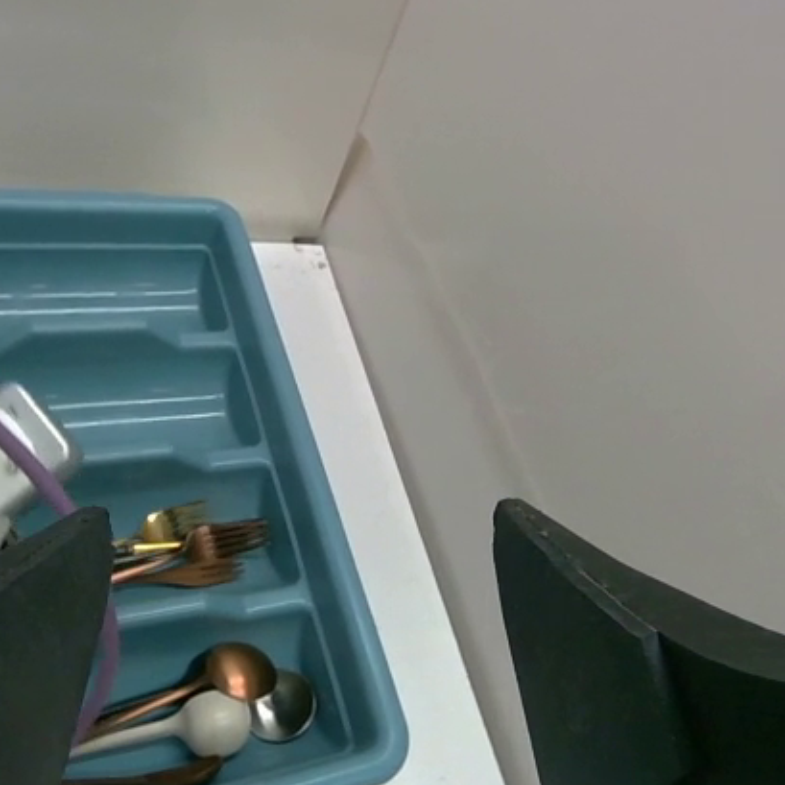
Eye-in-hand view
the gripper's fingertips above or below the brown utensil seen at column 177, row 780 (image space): above
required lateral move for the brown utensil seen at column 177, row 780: left
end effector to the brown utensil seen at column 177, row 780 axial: 4.8 centimeters
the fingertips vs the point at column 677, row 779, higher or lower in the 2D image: higher
